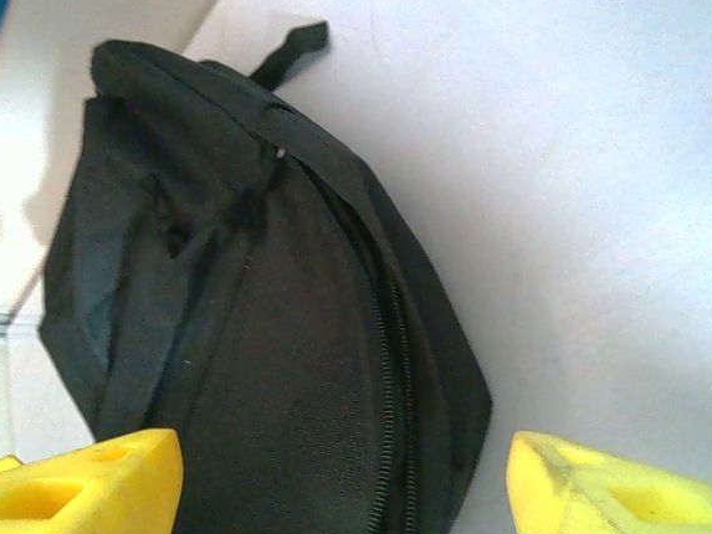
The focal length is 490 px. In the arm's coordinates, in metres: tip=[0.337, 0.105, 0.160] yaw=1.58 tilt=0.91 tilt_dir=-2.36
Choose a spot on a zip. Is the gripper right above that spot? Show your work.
Zip: at (388, 393)
Spot straight below the gripper: (581, 399)
Offset right in the image ≈ -0.046 m
Offset up in the image ≈ 0.004 m
Image right, in the arm's axes = (cos(yaw), sin(yaw)) = (cos(1.58), sin(1.58)) = (-0.009, 1.000)
Image up, in the arm's axes = (-sin(yaw), cos(yaw)) = (-1.000, -0.009)
Move = offset right × image right + offset up × image up = -0.046 × (-0.009, 1.000) + 0.004 × (-1.000, -0.009) = (-0.004, -0.046) m
New position = tip + move = (0.337, 0.105) + (-0.004, -0.046) = (0.333, 0.059) m
Length of the move = √((-0.004)² + (-0.046)²) = 0.046 m
Lined up (within 0.02 m)? 0.046 ≥ 0.02, so no
